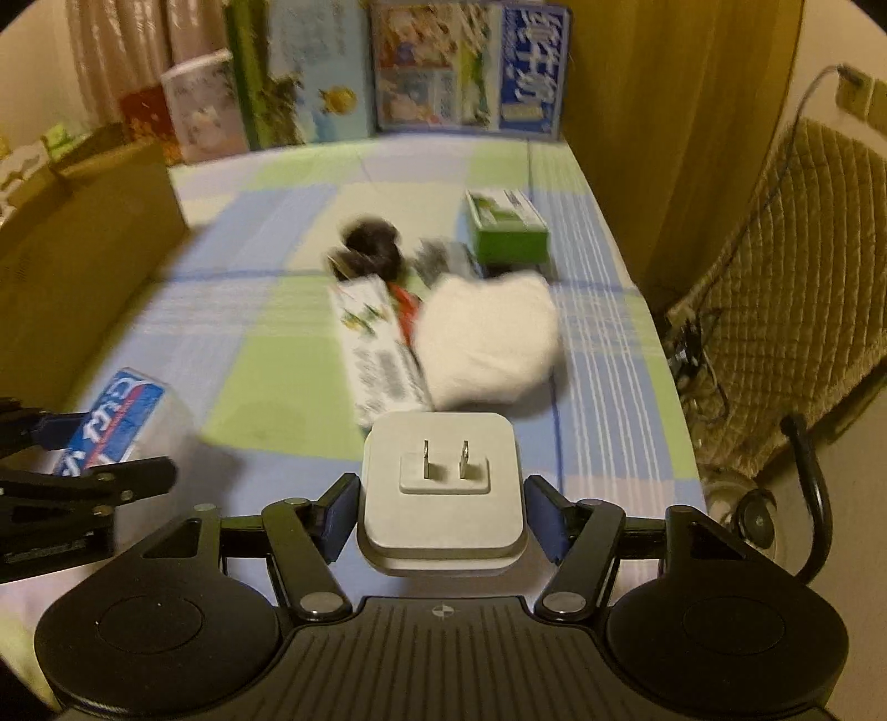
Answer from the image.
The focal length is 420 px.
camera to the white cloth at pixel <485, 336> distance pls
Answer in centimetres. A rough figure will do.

23 cm

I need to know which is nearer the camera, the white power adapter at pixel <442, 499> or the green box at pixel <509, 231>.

the white power adapter

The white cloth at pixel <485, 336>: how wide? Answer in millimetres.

84 mm

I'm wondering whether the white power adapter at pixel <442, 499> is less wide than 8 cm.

yes

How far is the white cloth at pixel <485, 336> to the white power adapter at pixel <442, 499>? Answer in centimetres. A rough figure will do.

13 cm

